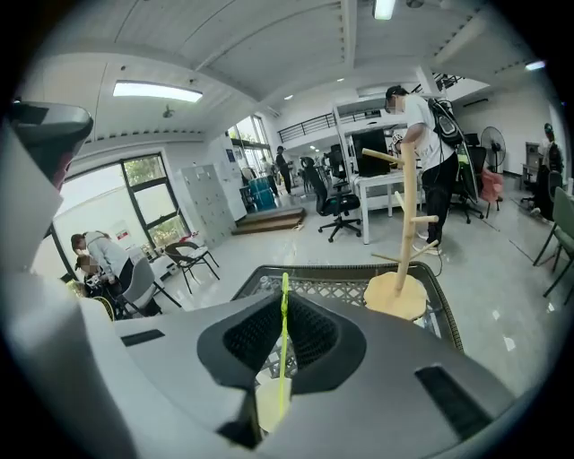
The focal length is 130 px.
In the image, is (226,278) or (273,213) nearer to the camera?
(226,278)

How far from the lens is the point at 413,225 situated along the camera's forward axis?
17.8cm

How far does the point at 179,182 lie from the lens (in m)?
2.20

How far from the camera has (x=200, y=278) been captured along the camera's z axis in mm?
1745

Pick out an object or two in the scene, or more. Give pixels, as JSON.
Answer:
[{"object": "cream cup", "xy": [266, 405]}, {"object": "thin yellow-green star stick", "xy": [283, 359]}]

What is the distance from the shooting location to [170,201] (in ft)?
7.97

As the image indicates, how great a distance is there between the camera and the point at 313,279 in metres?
0.45

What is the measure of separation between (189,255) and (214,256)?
800mm

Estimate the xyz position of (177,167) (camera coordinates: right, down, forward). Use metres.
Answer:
(-2.438, -1.309, 2.322)

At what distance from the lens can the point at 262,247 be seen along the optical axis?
2.12 metres

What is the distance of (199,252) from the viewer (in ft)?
5.11

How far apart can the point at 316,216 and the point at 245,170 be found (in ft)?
10.03

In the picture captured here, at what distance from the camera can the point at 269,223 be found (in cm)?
276.2

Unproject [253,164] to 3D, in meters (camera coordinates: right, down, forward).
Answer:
(-1.403, -2.495, 5.026)

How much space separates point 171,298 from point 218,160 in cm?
351.7

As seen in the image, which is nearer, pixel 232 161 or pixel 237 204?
pixel 237 204

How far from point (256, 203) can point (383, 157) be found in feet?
13.23
